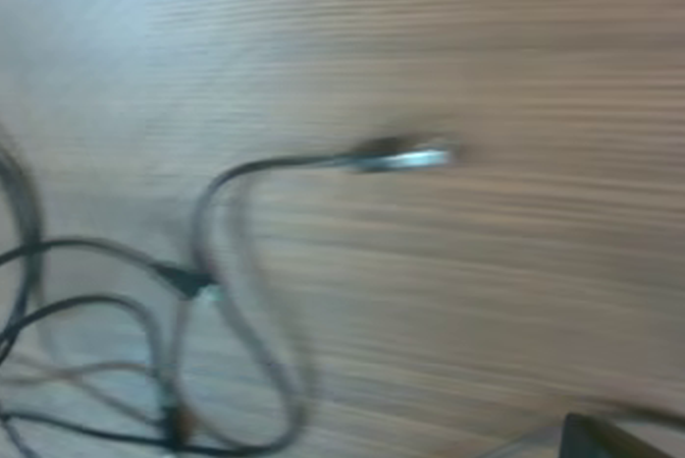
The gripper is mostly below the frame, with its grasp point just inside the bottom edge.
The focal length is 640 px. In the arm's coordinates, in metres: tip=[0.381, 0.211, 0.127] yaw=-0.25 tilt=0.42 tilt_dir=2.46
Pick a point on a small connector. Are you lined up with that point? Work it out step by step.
Small connector: at (385, 154)
Spot straight below the gripper: (417, 220)
Gap right in the image ≈ -0.012 m
Gap up in the image ≈ 0.023 m
Image right, in the arm's axes = (cos(yaw), sin(yaw)) = (cos(-0.25), sin(-0.25)) = (0.969, -0.247)
Image up, in the arm's axes = (-sin(yaw), cos(yaw)) = (0.247, 0.969)
Move = gap right × image right + gap up × image up = -0.012 × (0.969, -0.247) + 0.023 × (0.247, 0.969) = (-0.006, 0.025) m
Goal = tip + move = (0.381, 0.211) + (-0.006, 0.025) = (0.375, 0.236) m
Distance to move = √((-0.006)² + 0.025²) = 0.026 m
Lined up (within 0.02 m)? 0.026 ≥ 0.02, so no
